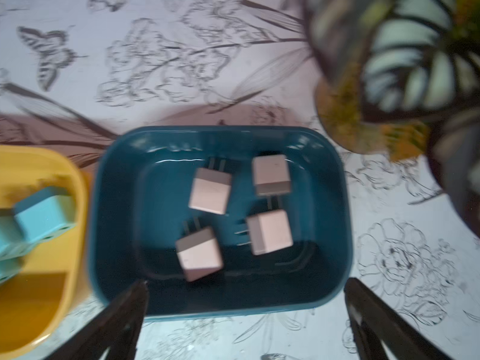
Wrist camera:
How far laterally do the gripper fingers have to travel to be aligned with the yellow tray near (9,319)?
24 cm left

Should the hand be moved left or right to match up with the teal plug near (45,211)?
Left

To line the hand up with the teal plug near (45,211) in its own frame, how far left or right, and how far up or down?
21 cm left, then 4 cm down

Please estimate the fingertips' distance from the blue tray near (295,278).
~17 cm

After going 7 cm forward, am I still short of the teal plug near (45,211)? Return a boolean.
True

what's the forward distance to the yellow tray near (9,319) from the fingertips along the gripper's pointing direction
~6 cm

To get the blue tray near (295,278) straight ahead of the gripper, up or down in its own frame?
Down

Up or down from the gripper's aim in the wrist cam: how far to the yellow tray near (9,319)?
12 cm down

